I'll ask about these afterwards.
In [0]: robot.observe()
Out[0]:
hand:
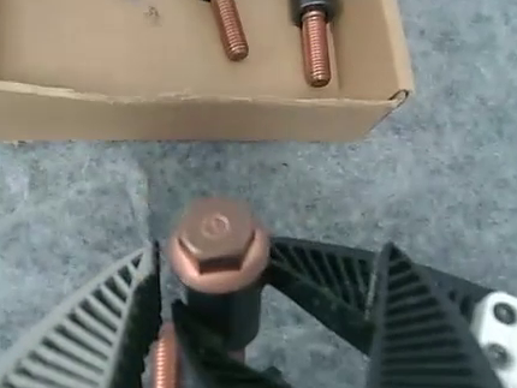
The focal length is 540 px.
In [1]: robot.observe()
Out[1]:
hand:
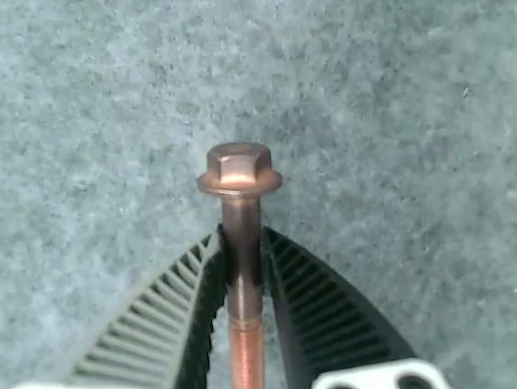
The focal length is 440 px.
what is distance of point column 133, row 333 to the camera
0.087 m
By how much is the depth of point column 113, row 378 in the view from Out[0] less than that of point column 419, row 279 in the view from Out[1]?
0.062 m
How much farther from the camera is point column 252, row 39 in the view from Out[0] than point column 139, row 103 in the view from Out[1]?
0.086 m
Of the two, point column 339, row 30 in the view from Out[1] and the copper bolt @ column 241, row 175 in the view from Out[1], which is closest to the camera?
The copper bolt @ column 241, row 175 in the view from Out[1]
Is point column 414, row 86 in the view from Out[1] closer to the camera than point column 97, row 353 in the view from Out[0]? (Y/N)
N
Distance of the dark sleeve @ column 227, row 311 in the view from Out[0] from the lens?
0.107 m
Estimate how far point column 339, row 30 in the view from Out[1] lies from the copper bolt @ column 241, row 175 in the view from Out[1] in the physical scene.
0.070 m
